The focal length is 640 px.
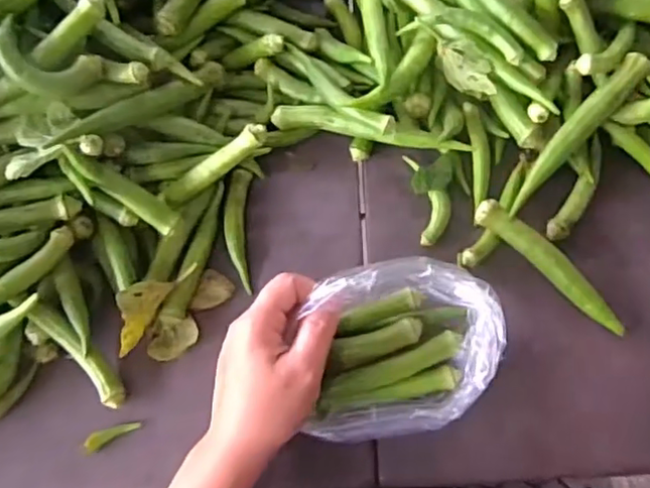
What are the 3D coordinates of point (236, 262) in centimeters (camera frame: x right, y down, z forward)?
(-6.9, 1.5, 50.6)

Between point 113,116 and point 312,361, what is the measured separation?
0.235 m

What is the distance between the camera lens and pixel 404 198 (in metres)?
0.524

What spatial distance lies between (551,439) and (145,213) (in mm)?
341

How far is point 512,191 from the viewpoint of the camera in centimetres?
50.6

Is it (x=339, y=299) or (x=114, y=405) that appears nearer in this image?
(x=339, y=299)

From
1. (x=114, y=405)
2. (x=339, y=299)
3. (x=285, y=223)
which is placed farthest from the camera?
(x=285, y=223)

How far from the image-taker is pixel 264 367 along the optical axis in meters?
0.397

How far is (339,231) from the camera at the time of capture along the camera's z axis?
0.512m

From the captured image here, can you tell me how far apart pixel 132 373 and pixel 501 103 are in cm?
35.6

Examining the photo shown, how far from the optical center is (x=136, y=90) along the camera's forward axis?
0.486m

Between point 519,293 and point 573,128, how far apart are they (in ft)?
0.438

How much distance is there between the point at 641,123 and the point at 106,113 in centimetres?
41.9

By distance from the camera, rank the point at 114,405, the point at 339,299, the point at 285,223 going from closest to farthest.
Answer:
the point at 339,299 → the point at 114,405 → the point at 285,223

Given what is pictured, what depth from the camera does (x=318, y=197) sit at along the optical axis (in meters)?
0.526

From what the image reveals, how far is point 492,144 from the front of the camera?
1.709ft

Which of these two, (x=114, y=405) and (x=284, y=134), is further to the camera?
(x=284, y=134)

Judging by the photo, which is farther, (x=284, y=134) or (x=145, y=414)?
(x=284, y=134)

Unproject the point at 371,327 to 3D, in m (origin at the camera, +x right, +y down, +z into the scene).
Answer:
(0.033, 0.058, 0.447)

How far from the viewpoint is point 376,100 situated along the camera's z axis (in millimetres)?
492

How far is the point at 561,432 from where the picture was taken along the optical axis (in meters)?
0.455

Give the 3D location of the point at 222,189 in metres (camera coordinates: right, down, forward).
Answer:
(-0.083, -0.044, 0.520)

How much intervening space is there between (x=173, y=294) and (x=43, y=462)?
0.149m
